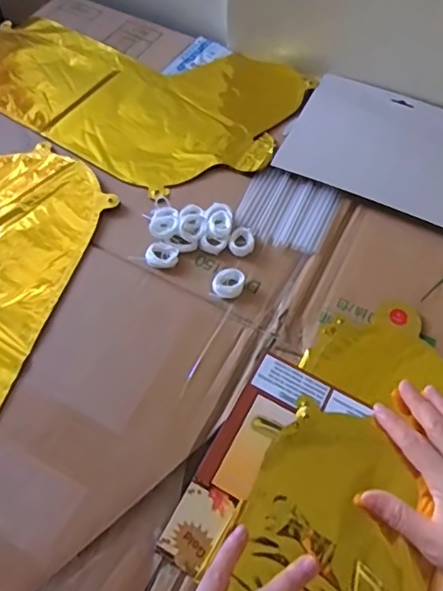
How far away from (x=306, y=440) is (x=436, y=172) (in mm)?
310

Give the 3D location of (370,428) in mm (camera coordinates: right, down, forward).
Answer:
(116, 102, 444)

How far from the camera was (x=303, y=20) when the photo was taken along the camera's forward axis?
2.035ft

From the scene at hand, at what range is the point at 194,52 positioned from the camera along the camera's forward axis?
67.6cm

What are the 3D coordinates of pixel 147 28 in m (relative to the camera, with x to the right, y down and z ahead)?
(-0.097, -0.349, 0.701)

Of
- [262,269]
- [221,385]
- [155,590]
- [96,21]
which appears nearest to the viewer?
[155,590]

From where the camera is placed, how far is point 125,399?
0.454 meters

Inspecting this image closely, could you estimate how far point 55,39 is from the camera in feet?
2.240

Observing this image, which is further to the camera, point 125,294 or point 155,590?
point 125,294

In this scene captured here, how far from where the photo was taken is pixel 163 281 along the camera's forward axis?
50.4cm

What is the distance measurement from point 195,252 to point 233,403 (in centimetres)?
14.4

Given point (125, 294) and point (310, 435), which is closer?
point (310, 435)

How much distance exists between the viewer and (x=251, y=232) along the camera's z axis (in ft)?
1.729

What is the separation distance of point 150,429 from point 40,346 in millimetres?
117

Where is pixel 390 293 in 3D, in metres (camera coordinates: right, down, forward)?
(0.153, -0.002, 0.504)

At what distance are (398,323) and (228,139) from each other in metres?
0.265

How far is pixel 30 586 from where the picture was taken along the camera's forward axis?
0.401 metres

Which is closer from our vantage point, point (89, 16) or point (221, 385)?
point (221, 385)

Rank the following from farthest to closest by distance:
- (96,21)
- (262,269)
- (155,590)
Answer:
(96,21) > (262,269) > (155,590)

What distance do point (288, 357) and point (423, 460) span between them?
5.07 inches

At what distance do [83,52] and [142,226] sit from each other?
28.5cm

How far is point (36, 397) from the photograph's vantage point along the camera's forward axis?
455mm

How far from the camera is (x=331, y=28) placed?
62.5cm
